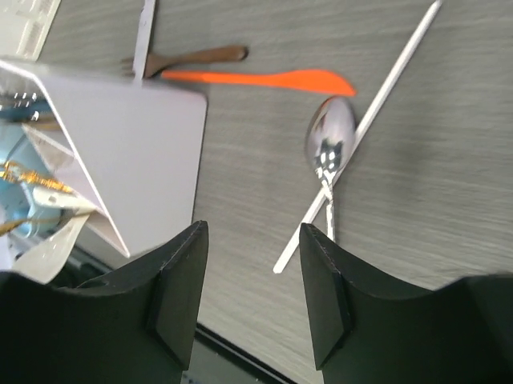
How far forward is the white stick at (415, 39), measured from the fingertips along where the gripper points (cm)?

9.7

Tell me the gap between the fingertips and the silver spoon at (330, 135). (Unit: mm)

97

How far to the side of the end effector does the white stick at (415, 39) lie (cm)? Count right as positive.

9.1

